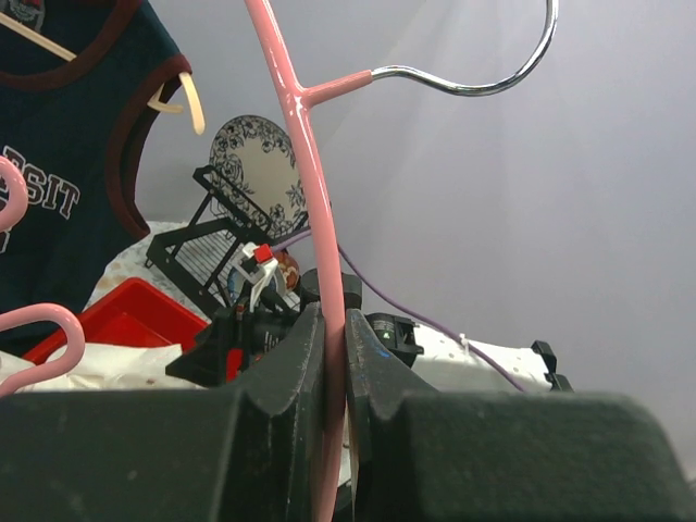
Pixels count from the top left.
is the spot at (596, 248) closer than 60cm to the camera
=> No
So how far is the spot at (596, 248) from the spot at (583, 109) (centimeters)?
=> Approx. 25.5cm
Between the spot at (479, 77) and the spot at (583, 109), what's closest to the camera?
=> The spot at (583, 109)
